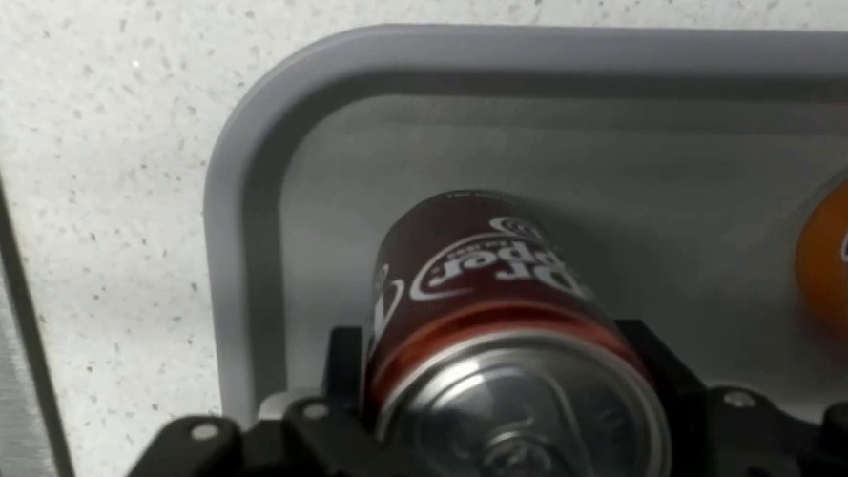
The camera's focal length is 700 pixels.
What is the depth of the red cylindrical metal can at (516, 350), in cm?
13.7
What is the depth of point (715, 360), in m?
0.236
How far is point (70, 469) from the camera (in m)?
0.280
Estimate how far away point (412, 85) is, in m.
0.199
